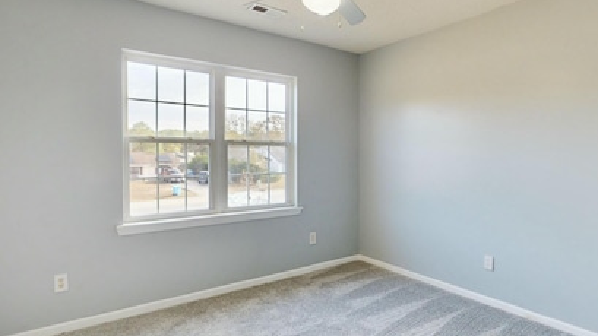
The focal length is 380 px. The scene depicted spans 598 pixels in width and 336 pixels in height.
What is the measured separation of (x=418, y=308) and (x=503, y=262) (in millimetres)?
789

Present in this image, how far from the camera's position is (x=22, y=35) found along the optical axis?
256cm

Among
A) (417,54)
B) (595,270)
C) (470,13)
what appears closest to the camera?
(595,270)

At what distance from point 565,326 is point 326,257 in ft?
7.24

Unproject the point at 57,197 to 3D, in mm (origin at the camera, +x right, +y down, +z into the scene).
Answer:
(-1665, 205, 2709)

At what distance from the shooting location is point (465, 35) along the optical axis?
3241 millimetres

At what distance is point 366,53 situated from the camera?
426cm

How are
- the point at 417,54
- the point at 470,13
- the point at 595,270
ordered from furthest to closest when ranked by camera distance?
1. the point at 417,54
2. the point at 470,13
3. the point at 595,270

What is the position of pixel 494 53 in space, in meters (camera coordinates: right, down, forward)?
(1.63, -0.95, 3.03)

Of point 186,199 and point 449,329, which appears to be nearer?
point 449,329

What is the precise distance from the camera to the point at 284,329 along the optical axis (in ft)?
9.03

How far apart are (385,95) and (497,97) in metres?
1.24

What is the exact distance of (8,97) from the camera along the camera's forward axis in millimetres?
2528

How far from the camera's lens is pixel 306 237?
3985 millimetres

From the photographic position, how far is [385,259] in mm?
4094

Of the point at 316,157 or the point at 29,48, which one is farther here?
the point at 316,157

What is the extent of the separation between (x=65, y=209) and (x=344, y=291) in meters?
2.33

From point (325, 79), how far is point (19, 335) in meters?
3.31

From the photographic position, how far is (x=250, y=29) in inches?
140

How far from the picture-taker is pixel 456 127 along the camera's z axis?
3.35 meters

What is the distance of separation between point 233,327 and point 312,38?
108 inches

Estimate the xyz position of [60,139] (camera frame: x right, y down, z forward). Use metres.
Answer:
(-1.65, -0.20, 2.71)

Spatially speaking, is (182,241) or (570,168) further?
(182,241)
